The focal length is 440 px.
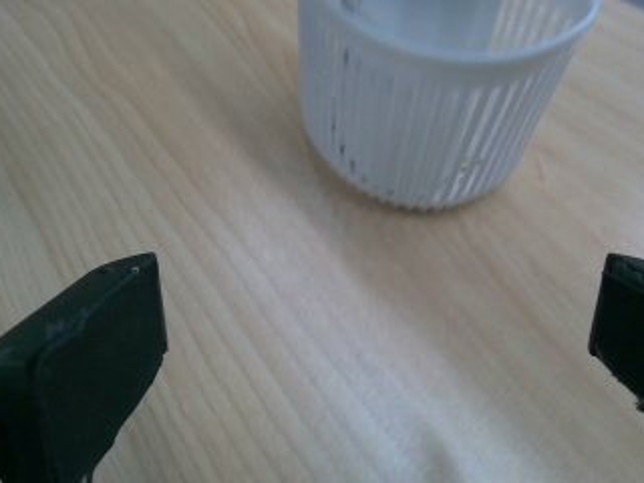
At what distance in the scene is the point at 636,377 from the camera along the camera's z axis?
0.076m

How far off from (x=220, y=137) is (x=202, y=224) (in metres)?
0.062

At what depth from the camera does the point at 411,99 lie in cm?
15.8

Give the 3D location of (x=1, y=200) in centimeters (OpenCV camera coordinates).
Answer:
(-16.3, -2.1, 22.6)

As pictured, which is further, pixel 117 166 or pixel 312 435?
pixel 117 166

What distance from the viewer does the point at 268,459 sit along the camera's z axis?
15.5 cm

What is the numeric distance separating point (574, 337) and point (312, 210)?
0.130 m

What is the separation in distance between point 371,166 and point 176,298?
105 mm

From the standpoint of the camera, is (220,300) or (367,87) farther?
(220,300)

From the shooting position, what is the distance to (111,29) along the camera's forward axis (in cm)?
32.0

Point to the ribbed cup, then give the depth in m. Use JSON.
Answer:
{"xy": [439, 101], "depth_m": 0.154}

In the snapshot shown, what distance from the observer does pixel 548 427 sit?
15.9 cm

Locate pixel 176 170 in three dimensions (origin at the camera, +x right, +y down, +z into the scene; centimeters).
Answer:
(-7.8, -3.8, 23.7)

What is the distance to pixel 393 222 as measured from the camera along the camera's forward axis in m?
0.215

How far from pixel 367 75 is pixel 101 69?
213 mm

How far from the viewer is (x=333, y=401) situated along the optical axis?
16.6 cm

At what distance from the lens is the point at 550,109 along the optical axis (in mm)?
264

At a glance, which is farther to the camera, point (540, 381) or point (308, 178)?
point (308, 178)
